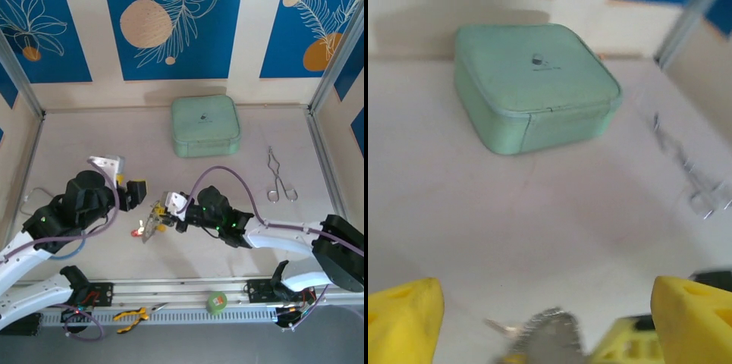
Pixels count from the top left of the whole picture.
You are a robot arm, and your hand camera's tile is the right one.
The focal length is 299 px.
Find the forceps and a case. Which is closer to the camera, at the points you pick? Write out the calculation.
Forceps: at (708, 202), depth ≈ 55.0 cm
Case: at (527, 75), depth ≈ 47.2 cm
Compare the depths: 47.2 < 55.0
Closer: case
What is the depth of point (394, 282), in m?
0.335
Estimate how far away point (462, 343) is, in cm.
31.9
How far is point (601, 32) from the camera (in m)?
0.728
